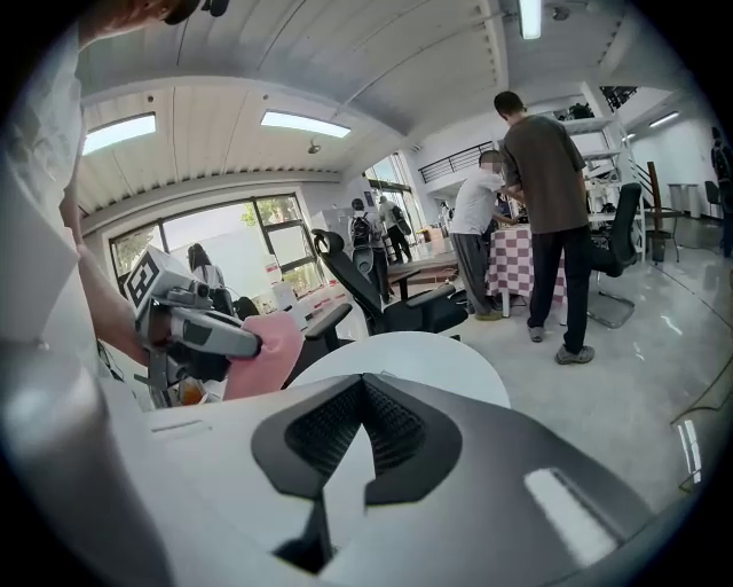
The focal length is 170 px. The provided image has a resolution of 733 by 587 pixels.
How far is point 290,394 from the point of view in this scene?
7.3cm

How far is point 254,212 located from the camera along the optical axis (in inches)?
111.57

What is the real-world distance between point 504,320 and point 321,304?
9.395 feet

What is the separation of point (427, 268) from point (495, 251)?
2.114 metres

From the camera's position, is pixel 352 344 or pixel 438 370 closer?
pixel 438 370

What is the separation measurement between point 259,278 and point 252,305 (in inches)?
24.47

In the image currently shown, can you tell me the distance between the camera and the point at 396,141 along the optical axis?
8.934ft

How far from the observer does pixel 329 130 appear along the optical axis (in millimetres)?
1770

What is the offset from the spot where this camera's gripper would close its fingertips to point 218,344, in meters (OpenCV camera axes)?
(-0.140, 0.004, 0.031)

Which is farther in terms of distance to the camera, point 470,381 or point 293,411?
point 470,381

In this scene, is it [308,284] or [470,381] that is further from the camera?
[308,284]

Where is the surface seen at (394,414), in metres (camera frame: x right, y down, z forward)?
(0.014, 0.062, 0.073)

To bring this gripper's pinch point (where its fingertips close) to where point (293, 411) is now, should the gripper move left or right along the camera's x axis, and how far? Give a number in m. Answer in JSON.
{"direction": "left", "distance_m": 0.023}

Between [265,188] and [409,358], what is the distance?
12.200ft

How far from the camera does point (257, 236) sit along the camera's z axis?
9.498 ft

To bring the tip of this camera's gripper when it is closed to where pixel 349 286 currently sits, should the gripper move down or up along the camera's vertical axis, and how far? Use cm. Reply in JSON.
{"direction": "up", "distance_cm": 6.4}

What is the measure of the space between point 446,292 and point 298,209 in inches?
147.73

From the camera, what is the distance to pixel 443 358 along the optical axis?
365 mm

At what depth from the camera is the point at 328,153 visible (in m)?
2.866

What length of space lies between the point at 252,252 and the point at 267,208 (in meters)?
0.978

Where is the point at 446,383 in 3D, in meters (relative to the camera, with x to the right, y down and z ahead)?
(0.160, 0.189, 0.298)

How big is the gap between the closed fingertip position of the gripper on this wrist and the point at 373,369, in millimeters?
342

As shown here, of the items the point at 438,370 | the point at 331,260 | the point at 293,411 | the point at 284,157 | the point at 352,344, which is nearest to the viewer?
the point at 293,411

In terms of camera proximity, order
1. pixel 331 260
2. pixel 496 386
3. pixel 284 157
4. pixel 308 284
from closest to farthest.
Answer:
1. pixel 496 386
2. pixel 331 260
3. pixel 284 157
4. pixel 308 284

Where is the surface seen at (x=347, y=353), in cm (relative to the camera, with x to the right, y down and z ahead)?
(-5.4, 20.2, 50.9)

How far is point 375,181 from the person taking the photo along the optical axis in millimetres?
4747

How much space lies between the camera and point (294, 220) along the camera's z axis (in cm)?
341.8
